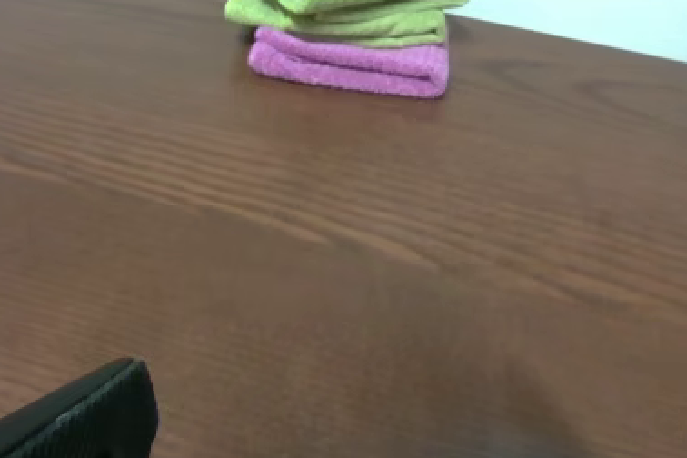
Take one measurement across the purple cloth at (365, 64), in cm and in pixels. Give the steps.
Physical size ≈ 15.3 cm
Edges: (249, 53), (448, 73)
Apparent size = √((448 - 249)² + (73 - 53)²) = 200 px
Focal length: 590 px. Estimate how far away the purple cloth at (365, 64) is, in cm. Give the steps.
Distance = focal length × physical size / apparent size = 590 × 15.3 / 200 = 45.1 cm
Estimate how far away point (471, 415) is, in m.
0.259
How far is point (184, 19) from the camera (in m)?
0.519
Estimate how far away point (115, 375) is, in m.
0.085
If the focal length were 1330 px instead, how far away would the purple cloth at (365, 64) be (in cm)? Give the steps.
Distance = focal length × physical size / apparent size = 1330 × 15.3 / 200 = 101.7 cm
